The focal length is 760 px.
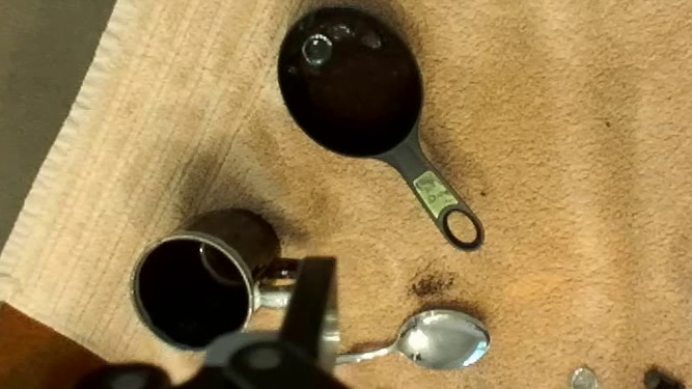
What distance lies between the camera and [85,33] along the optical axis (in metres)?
1.362

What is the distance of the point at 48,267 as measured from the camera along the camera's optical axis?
1.833 feet

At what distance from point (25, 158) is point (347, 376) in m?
1.094

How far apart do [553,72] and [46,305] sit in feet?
1.287

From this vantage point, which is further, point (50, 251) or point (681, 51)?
point (50, 251)

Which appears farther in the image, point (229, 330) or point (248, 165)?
point (248, 165)

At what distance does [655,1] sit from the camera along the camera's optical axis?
442mm

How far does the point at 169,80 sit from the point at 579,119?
26.5cm

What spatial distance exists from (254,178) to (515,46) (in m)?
0.190

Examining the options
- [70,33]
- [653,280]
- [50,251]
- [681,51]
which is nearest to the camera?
[681,51]

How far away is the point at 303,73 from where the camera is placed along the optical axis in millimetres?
474

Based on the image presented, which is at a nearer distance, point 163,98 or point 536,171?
point 536,171

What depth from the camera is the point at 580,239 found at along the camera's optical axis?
48.4 cm

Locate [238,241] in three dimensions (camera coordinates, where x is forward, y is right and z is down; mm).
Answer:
(458, -64, 28)

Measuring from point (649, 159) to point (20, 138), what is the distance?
4.090 feet

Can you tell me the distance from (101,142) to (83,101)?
1.16 inches

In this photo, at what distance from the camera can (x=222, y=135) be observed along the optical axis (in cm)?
51.0

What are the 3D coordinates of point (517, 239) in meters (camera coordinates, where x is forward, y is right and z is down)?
(0.491, 0.112, 0.029)

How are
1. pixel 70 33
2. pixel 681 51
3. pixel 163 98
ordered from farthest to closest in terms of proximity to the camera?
1. pixel 70 33
2. pixel 163 98
3. pixel 681 51

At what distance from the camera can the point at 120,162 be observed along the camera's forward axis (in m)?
0.529

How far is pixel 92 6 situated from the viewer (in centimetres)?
134.8

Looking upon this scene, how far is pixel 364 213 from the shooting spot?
0.504 m

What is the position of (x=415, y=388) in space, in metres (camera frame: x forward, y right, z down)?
(0.530, 0.049, 0.136)
